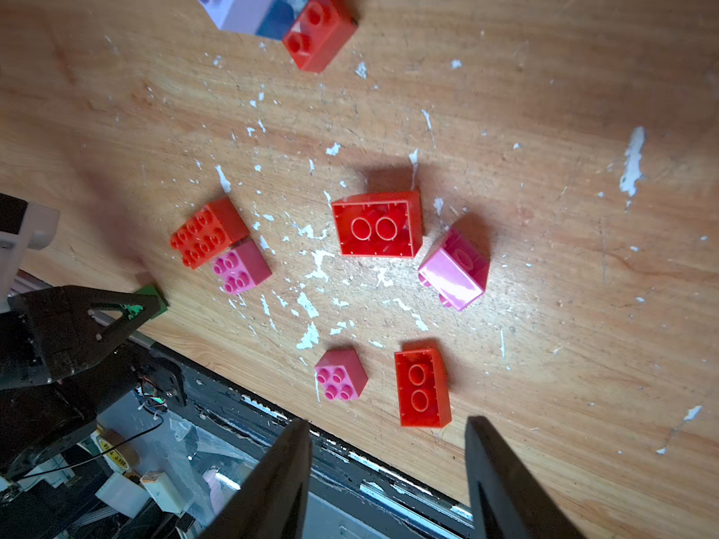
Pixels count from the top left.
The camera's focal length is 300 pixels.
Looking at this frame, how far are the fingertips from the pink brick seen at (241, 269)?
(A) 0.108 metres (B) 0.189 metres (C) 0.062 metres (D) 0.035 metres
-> (B)
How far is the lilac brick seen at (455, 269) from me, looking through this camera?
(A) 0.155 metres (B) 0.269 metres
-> (A)
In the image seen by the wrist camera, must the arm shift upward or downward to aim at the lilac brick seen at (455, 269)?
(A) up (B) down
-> (A)
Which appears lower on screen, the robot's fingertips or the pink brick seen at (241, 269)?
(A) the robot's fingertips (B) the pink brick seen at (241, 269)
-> (A)
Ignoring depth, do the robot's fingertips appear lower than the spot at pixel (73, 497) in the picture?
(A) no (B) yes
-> (A)
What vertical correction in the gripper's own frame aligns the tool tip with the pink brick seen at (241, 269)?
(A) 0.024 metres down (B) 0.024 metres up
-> (A)
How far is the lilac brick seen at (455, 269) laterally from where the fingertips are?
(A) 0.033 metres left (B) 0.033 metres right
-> (B)
